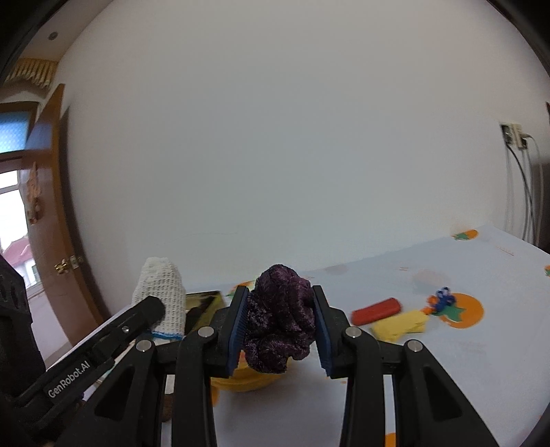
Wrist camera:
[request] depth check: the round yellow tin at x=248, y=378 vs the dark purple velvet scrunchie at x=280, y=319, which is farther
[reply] the round yellow tin
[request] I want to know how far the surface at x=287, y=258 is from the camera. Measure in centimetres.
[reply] roughly 52.5 centimetres
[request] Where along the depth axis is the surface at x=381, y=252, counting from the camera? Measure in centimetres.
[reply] roughly 48.1 centimetres
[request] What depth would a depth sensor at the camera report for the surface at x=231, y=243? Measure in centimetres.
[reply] roughly 54.1 centimetres
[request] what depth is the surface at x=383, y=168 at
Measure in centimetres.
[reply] roughly 42.3 centimetres
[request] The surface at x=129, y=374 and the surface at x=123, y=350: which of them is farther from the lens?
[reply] the surface at x=123, y=350
